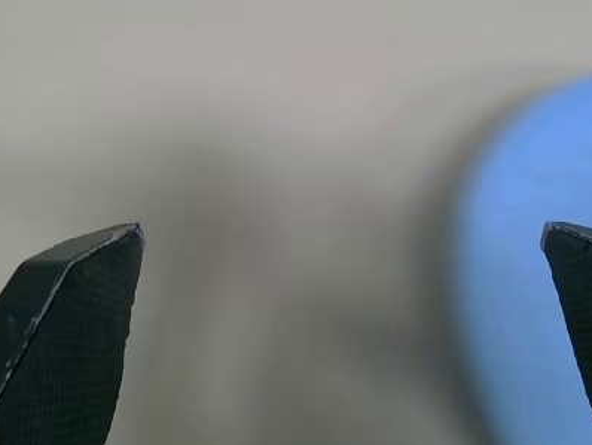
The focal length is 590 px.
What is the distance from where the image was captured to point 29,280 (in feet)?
0.239

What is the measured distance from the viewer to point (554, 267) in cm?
10.1

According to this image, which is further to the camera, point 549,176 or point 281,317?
point 549,176

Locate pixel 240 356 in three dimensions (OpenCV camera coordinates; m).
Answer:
(-0.013, 0.032, 0.140)

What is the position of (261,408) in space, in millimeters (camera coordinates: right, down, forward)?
(-8, 41, 132)

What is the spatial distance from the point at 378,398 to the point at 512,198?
2.93 inches

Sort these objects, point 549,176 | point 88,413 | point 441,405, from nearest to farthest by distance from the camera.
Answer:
1. point 88,413
2. point 441,405
3. point 549,176

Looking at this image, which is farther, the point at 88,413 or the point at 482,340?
the point at 482,340

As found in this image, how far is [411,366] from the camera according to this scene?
143 millimetres

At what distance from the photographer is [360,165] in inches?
7.24

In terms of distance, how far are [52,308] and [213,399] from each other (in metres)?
0.070

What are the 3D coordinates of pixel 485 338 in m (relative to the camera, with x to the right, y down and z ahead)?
(0.046, 0.028, 0.143)

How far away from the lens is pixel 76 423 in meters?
0.074

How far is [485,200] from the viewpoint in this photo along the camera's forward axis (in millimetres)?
170

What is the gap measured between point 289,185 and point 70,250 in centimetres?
10.0

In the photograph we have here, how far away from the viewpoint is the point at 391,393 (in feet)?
0.455

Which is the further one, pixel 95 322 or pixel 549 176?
pixel 549 176

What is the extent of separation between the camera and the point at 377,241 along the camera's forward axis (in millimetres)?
166

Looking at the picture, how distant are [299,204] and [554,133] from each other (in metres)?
0.087

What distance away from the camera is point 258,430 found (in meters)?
0.128

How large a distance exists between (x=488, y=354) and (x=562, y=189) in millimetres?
68

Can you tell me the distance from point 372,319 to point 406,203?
0.042m

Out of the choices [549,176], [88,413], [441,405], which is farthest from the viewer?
[549,176]
